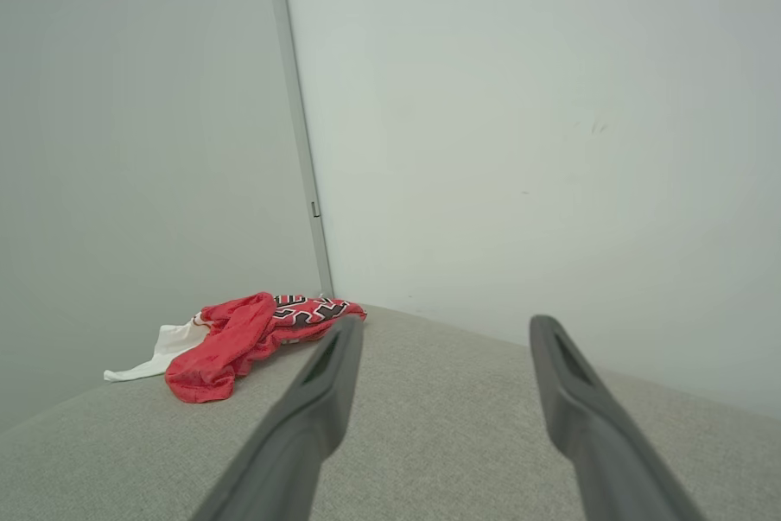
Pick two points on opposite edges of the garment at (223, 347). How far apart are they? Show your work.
Physical size ≈ 18.6 cm
Edge pixels: (166, 381), (310, 298)
Size in pixels = √((310 − 166)² + (381 − 298)²) = 166 px
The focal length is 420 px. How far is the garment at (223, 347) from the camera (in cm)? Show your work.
Depth = focal length × physical size / size in pixels = 420 × 18.6 / 166 = 47.1 cm
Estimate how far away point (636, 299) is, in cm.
58.9
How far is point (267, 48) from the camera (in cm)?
83.2
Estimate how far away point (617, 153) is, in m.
0.55
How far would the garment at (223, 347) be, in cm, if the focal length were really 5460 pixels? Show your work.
Depth = focal length × physical size / size in pixels = 5460 × 18.6 / 166 = 611.8 cm
